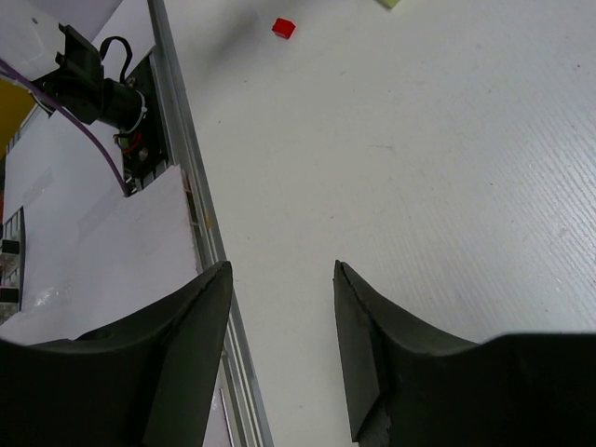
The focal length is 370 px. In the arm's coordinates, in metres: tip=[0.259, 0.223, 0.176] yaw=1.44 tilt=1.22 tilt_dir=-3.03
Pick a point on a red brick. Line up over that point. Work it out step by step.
Red brick: at (283, 28)
Where the gripper would land: (408, 297)
Offset right in the picture: about -0.114 m
Offset up in the picture: about 0.300 m
Picture right, in the arm's axes = (cos(yaw), sin(yaw)) = (cos(1.44), sin(1.44)) = (0.130, 0.991)
Picture up, in the arm's axes = (-sin(yaw), cos(yaw)) = (-0.991, 0.130)
Move = offset right * picture right + offset up * picture up = -0.114 * (0.130, 0.991) + 0.300 * (-0.991, 0.130) = (-0.312, -0.074) m
Target = tip + move = (0.259, 0.223) + (-0.312, -0.074) = (-0.053, 0.149) m
Distance to move = sqrt((-0.312)^2 + (-0.074)^2) = 0.321 m
Already lined up (within 0.02 m)? 0.321 >= 0.02, so no
